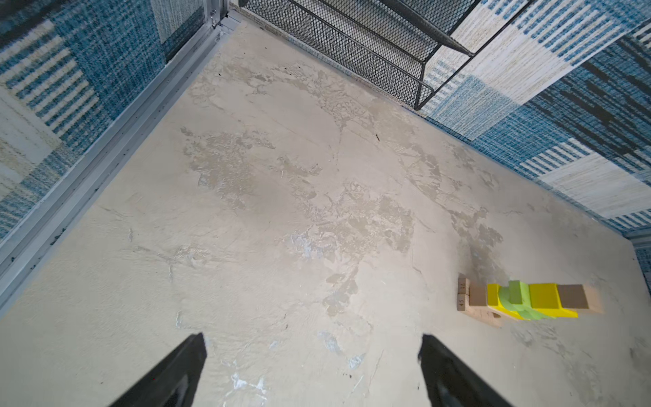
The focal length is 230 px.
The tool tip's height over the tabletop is 210 millimetres.
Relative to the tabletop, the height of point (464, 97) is 61 millimetres.
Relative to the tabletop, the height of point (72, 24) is 83 millimetres.
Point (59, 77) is 49 millimetres above the tabletop.
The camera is 311 millimetres above the tabletop.
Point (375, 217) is 0 millimetres above the tabletop.
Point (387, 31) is 95 millimetres above the tabletop.
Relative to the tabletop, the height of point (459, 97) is 56 millimetres.
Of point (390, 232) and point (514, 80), point (514, 80) is higher.
